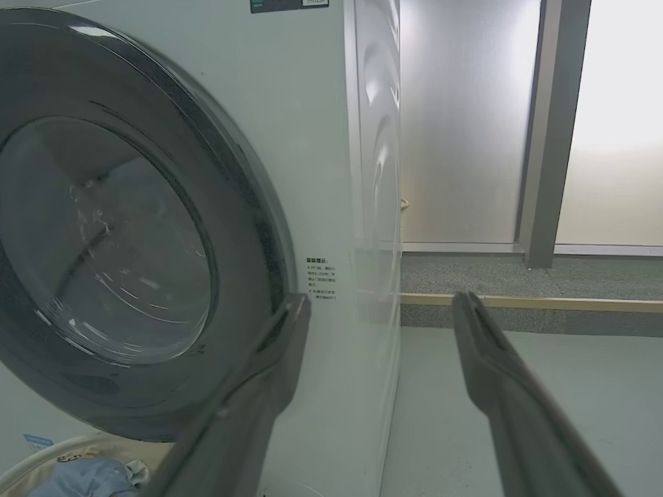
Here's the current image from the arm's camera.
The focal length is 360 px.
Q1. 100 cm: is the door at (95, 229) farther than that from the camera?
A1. No

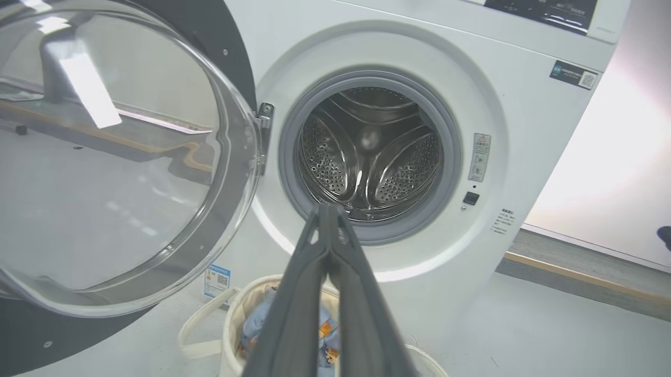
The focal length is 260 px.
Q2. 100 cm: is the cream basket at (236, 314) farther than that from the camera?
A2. No

